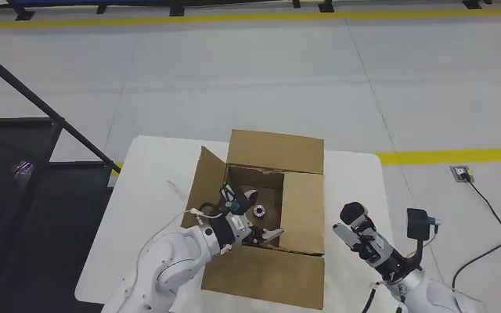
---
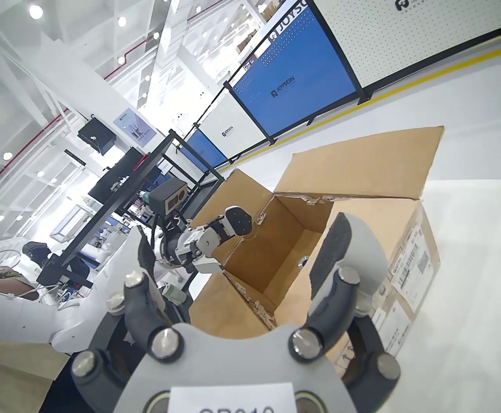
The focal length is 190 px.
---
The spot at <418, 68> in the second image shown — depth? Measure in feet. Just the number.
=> 4.9
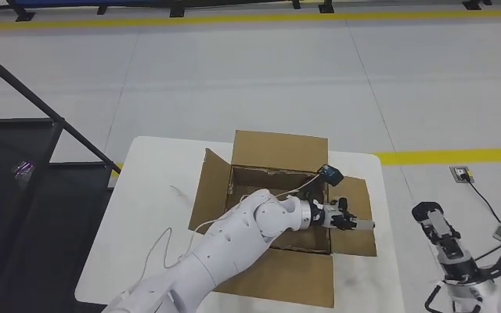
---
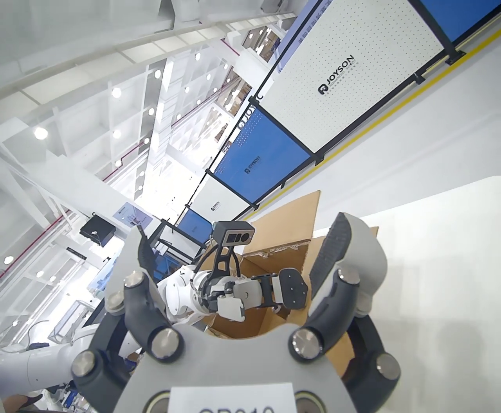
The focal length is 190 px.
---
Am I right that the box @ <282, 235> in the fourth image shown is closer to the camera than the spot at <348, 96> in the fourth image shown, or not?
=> Yep.
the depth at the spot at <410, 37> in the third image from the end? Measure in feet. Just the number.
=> 4.4
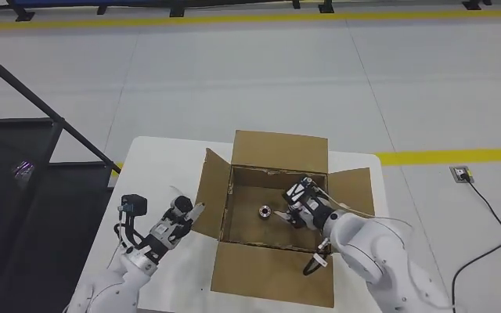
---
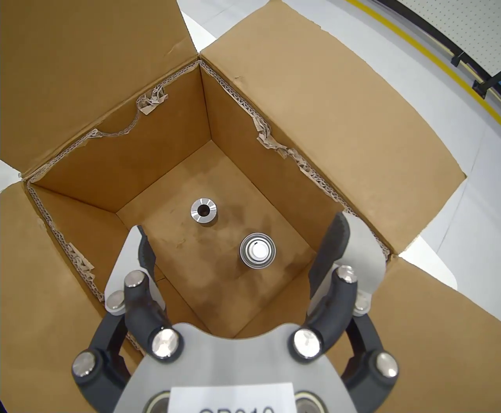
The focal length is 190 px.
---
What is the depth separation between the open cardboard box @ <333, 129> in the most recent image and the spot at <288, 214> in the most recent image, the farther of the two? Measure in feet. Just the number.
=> 0.4
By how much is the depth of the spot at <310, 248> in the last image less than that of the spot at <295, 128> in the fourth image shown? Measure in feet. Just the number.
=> 6.5
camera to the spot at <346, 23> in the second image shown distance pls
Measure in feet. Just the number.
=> 4.9
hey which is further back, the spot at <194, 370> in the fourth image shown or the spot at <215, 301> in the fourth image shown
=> spot at <215, 301> in the fourth image shown
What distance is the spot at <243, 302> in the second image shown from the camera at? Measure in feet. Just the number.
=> 1.0
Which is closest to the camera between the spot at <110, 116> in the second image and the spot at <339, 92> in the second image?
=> spot at <339, 92> in the second image
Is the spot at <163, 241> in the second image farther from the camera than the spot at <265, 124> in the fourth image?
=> Nope.
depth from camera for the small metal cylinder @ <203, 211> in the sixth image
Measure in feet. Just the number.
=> 1.0
